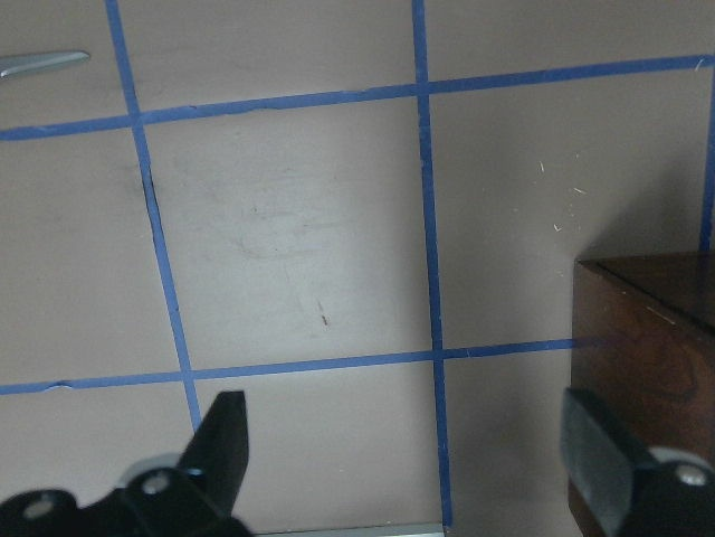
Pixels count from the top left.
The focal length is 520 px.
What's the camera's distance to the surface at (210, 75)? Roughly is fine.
I'd estimate 0.43 m.

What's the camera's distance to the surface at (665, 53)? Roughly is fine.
I'd estimate 0.42 m.

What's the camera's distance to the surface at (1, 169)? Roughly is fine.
I'd estimate 0.45 m.

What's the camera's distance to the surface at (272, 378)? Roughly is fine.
I'd estimate 0.48 m.

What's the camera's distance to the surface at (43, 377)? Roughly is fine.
I'd estimate 0.49 m.

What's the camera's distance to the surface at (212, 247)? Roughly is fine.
I'd estimate 0.46 m.

